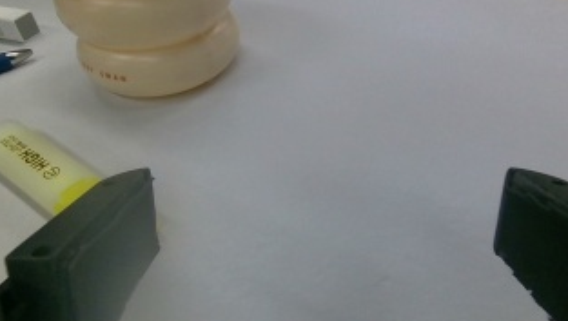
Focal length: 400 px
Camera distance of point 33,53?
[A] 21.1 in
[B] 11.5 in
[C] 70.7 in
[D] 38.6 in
B
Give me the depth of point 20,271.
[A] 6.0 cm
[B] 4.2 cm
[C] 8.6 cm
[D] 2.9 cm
A
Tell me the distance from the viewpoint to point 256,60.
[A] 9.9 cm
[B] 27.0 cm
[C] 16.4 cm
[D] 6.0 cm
B
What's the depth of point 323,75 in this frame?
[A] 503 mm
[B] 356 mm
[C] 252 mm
C
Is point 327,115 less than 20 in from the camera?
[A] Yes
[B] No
A
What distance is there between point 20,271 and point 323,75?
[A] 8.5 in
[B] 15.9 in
A
